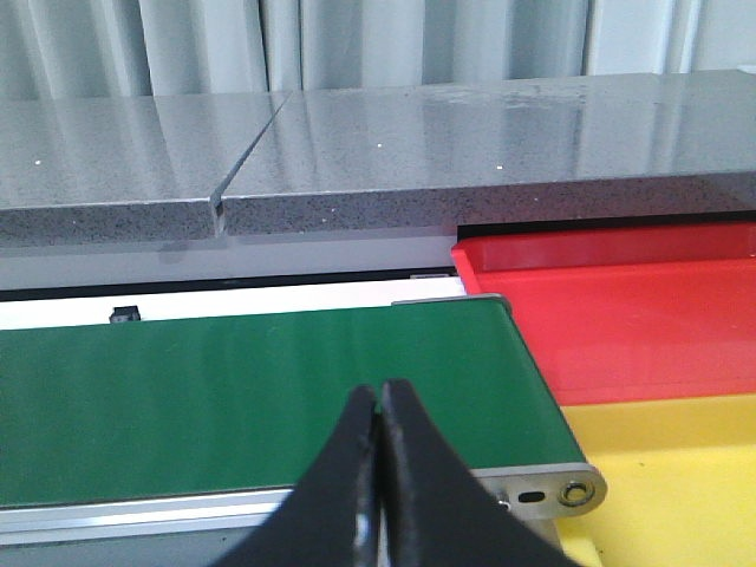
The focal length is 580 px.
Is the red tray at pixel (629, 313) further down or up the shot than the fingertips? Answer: up
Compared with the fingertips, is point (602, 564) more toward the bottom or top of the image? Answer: bottom
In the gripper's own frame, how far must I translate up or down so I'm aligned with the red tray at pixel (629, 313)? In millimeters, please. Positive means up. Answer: -130
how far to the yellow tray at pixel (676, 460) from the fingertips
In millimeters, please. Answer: 278
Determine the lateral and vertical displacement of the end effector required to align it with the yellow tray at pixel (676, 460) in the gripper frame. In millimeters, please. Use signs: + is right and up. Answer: [167, -144]
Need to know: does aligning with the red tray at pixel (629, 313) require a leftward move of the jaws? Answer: nope
